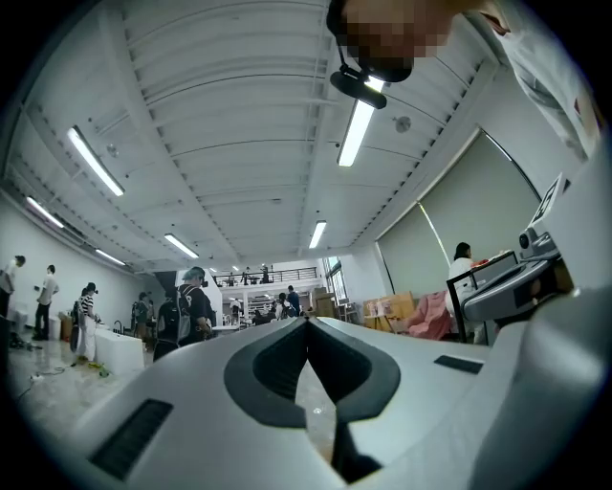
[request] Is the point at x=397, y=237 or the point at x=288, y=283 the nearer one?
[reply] the point at x=397, y=237
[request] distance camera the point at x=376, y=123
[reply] 4.5 ft
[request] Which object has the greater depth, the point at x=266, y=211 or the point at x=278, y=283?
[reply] the point at x=278, y=283
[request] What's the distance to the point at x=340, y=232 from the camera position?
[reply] 12.9 ft
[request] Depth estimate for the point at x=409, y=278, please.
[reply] 9.5 ft
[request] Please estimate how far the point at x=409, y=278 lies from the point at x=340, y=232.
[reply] 6.9 ft
